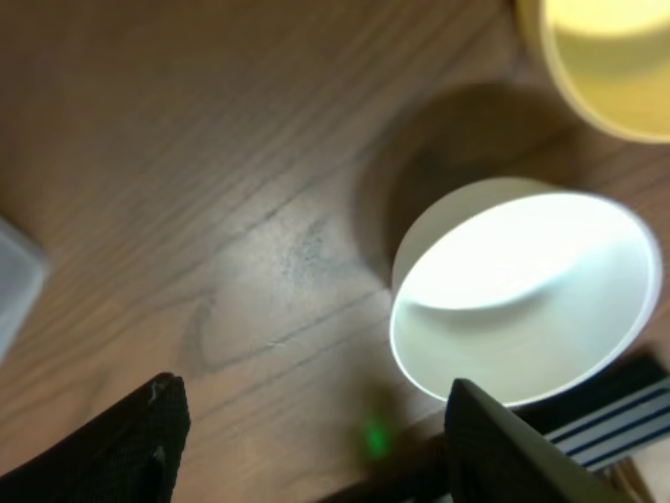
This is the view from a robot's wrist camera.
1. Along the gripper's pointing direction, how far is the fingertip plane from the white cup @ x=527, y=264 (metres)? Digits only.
0.149
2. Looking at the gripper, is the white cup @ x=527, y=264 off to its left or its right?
right
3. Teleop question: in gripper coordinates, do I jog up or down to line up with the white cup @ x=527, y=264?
down
